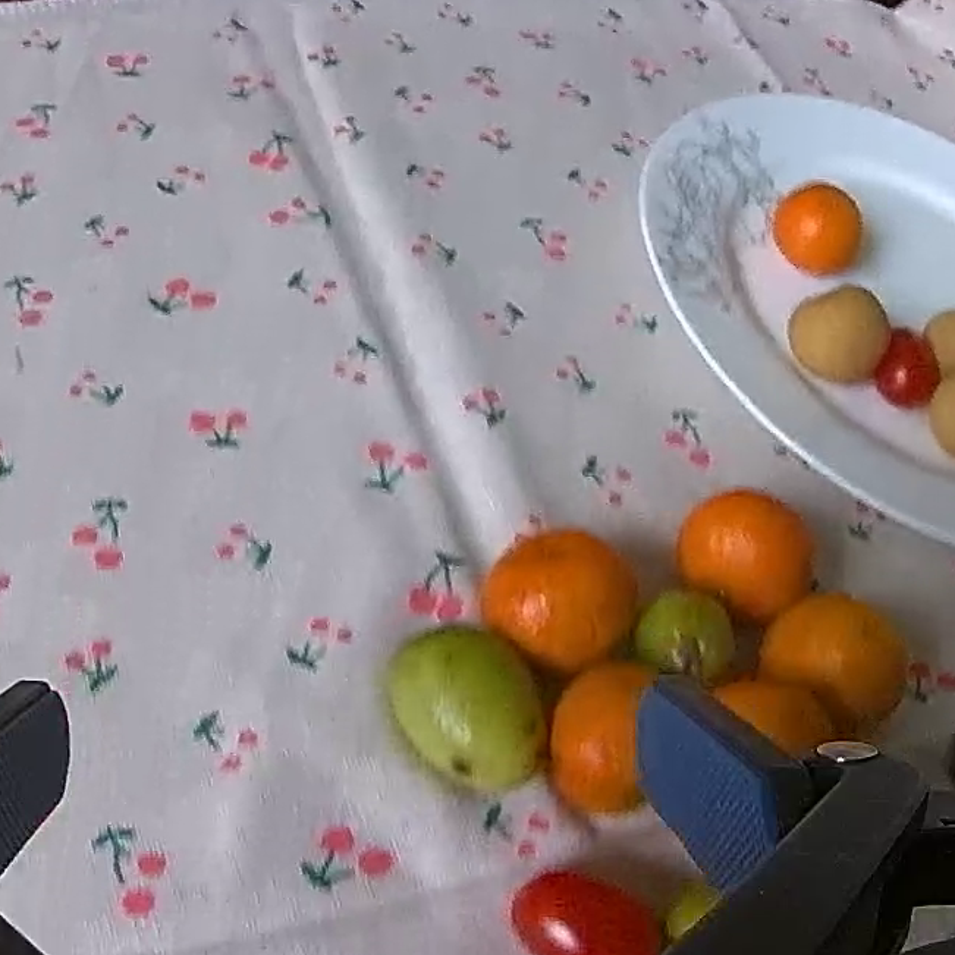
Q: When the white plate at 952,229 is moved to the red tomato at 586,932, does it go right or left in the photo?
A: left
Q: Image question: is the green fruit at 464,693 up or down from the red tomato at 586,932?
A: up
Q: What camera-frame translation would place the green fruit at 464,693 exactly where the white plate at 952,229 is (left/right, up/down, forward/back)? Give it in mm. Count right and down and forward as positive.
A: (202, -126, 152)
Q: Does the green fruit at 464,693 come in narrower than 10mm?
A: No
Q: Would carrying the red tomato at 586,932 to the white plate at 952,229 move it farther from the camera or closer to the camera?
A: farther
